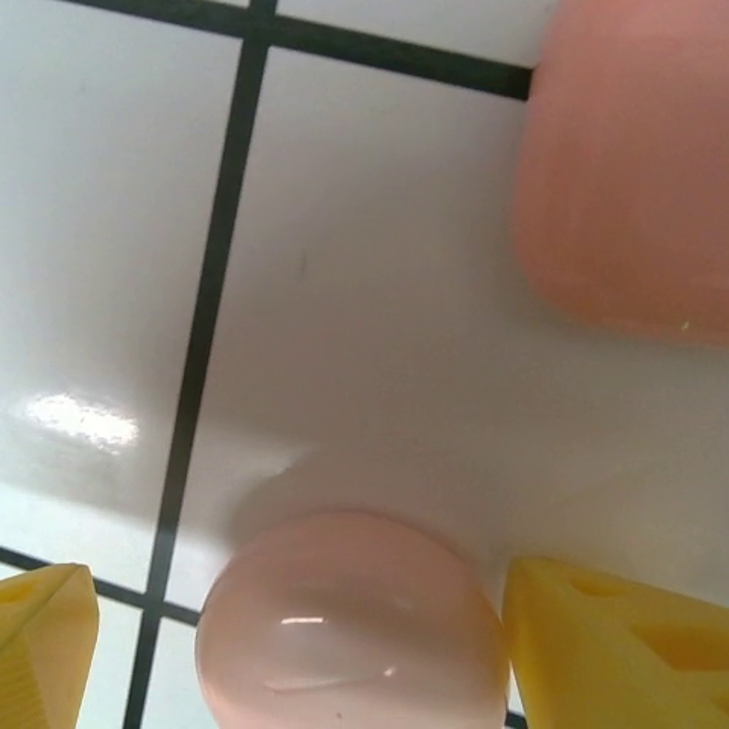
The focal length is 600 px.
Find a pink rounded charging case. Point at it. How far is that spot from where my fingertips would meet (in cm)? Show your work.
Where the fingertips would meet: at (298, 592), depth: about 9.3 cm
Pink rounded charging case: at (354, 631), depth: about 8.9 cm
Forward = object depth - fingertip depth = 8.9 - 9.3 = -0.4 cm
Right of the fingertips: about 0.8 cm
Down from the fingertips: about 0.4 cm
Distance = sqrt(forward^2 + right^2 + down^2) = sqrt((-0.4)^2 + 0.8^2 + 0.4^2) = 1.0 cm
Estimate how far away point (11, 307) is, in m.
0.100
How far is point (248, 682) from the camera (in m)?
0.094
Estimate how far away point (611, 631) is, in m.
0.067
